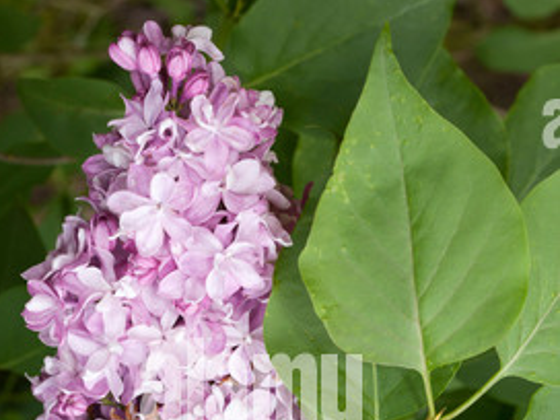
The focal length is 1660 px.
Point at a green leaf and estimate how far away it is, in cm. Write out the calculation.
Position in the image: (425, 235)
Edges: (383, 33), (429, 379)
Apparent span = sqrt((429 - 383)**2 + (379 - 33)**2) = 349 px
Actual span ~ 8.0 cm
Depth = focal length * actual span / apparent span = 1660 * 8.0 / 349 = 38.1 cm
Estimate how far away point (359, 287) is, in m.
0.38
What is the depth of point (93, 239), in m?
0.39
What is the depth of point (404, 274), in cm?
38.6
